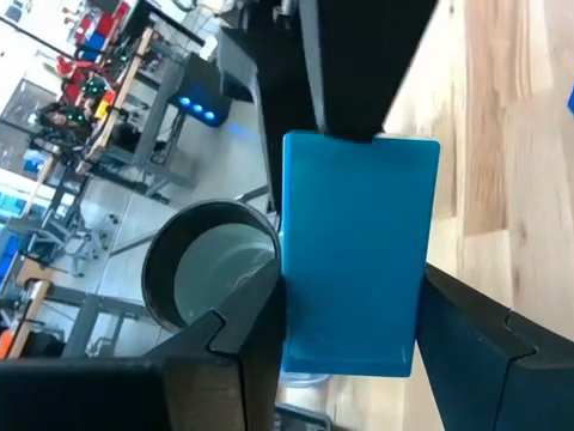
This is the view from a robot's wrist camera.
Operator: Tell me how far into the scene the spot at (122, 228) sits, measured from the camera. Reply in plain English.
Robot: Approximately 4.01 m.
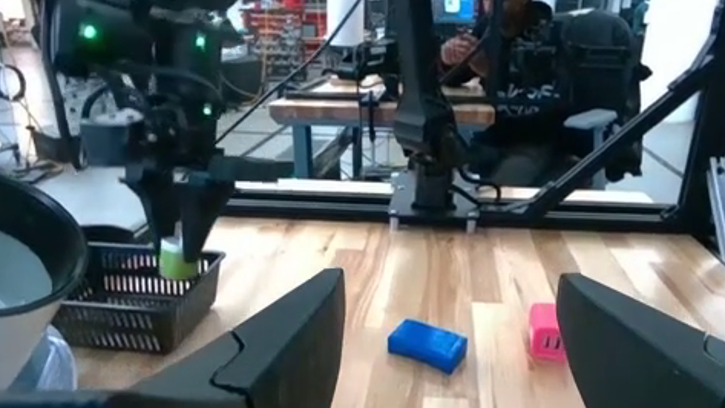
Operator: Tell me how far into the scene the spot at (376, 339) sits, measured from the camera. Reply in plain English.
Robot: Approximately 0.45 m.
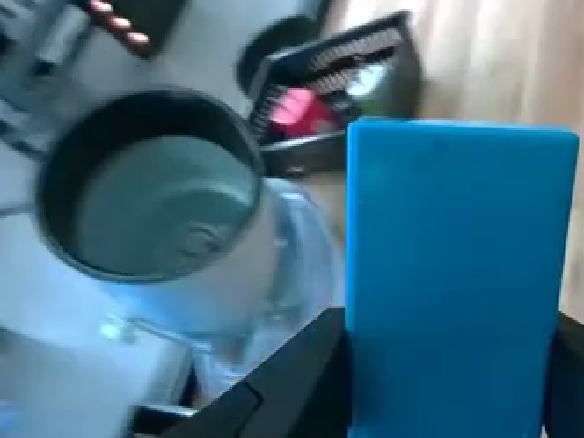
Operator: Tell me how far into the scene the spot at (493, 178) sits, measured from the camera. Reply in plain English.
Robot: Approximately 0.08 m.
